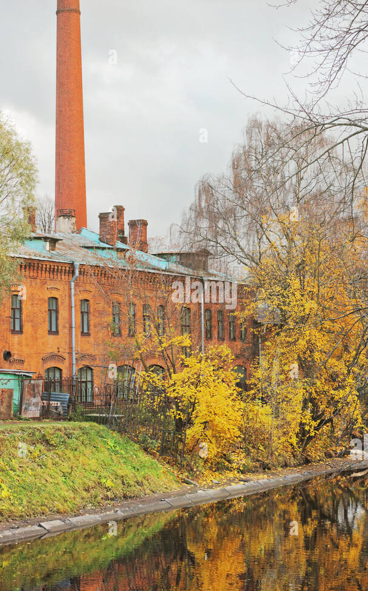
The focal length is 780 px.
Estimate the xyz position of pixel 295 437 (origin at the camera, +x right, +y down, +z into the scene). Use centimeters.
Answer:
(484, 620, 3376)

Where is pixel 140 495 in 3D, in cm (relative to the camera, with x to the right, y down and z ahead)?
(-139, 639, 2480)

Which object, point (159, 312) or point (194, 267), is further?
point (194, 267)

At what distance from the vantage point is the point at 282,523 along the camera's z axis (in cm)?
2158

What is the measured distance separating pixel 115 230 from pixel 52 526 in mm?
27270

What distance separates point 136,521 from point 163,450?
24.3 ft

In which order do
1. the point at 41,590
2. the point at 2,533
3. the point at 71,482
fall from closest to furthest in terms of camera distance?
the point at 41,590
the point at 2,533
the point at 71,482

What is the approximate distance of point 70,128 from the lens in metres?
51.0

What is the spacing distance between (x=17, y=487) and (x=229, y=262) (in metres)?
19.3

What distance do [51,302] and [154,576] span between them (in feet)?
81.1

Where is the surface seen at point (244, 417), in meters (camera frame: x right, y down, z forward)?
(2.55, 5.13, 32.76)

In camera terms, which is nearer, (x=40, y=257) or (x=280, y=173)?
(x=280, y=173)

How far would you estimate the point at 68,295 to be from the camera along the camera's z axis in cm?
3959

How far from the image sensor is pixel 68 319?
130 ft

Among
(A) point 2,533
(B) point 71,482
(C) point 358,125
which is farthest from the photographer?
(B) point 71,482

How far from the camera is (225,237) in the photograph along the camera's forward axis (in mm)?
37418

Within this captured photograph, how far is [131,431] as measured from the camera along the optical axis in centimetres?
2905

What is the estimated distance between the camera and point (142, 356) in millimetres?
31318

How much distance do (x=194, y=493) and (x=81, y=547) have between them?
893 centimetres

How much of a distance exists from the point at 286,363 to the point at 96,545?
58.4 ft

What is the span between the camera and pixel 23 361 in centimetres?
3709

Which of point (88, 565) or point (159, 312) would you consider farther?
point (159, 312)

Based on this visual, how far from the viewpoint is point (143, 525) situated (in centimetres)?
2134
